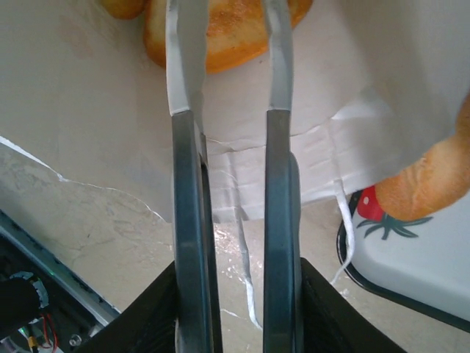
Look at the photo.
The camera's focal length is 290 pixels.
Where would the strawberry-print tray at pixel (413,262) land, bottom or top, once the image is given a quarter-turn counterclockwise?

top

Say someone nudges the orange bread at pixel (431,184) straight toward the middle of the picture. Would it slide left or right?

left

